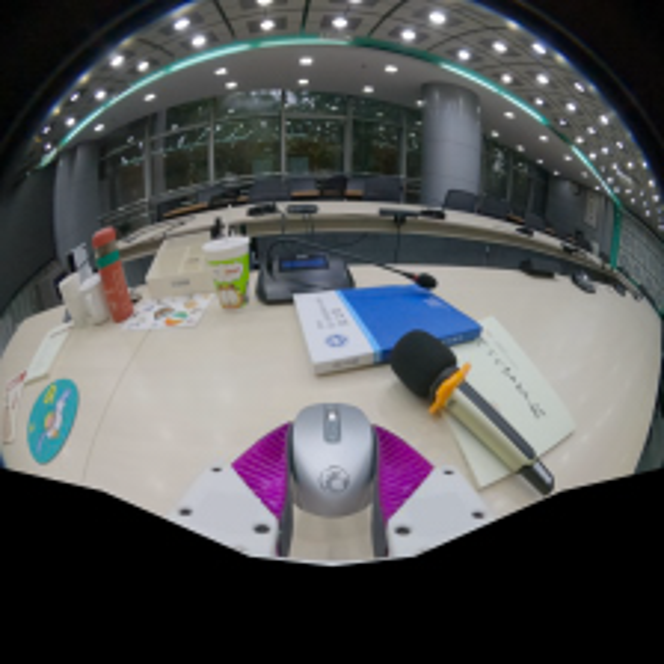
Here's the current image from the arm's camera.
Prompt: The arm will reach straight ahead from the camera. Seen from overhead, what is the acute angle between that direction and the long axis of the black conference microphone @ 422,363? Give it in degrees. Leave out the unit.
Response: 38

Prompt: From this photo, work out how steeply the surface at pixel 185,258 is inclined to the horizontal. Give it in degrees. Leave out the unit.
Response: 31

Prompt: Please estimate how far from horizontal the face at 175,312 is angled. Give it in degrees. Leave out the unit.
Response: 0

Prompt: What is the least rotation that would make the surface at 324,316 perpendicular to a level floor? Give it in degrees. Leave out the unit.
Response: 87

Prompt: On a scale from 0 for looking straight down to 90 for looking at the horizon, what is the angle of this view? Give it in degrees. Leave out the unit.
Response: 56

